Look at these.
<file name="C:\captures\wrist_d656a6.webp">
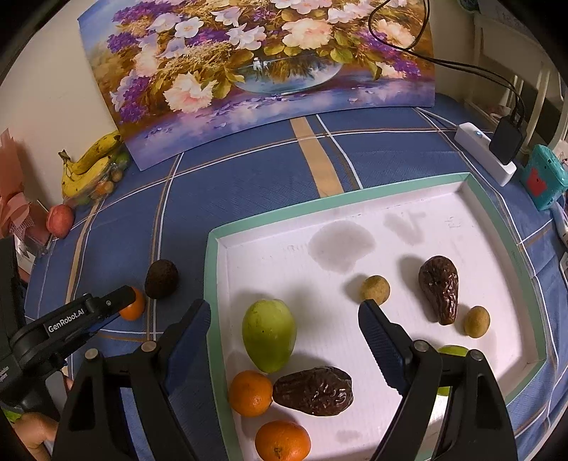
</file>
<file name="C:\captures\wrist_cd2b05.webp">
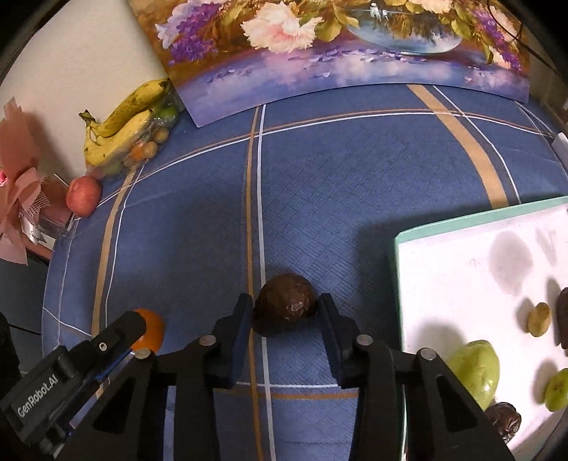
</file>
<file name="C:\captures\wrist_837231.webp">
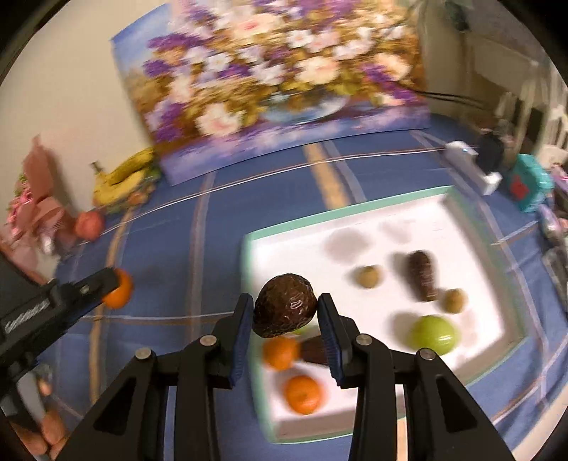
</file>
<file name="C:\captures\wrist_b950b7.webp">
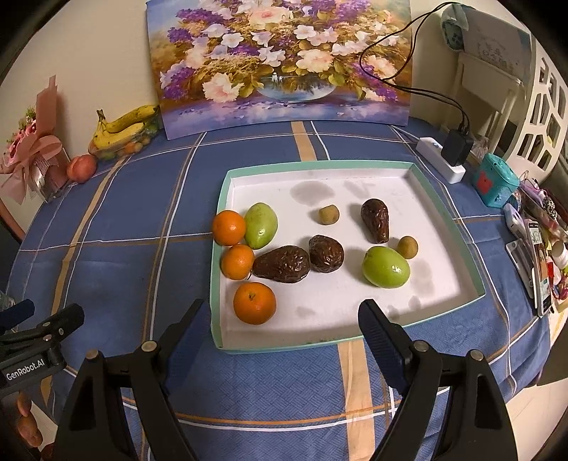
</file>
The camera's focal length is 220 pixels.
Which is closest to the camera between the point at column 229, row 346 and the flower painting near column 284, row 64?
the point at column 229, row 346
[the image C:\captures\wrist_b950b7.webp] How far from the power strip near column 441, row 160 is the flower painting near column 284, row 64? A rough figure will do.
0.36 m
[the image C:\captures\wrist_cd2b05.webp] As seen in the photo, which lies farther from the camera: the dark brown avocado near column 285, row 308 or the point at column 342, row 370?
the dark brown avocado near column 285, row 308
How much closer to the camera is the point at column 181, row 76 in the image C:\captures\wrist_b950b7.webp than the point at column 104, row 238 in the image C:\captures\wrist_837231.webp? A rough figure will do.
0.07 m
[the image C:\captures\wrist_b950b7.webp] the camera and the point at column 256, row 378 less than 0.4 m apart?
yep
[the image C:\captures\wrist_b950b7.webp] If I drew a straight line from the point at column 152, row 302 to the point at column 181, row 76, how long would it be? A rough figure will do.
0.44 m
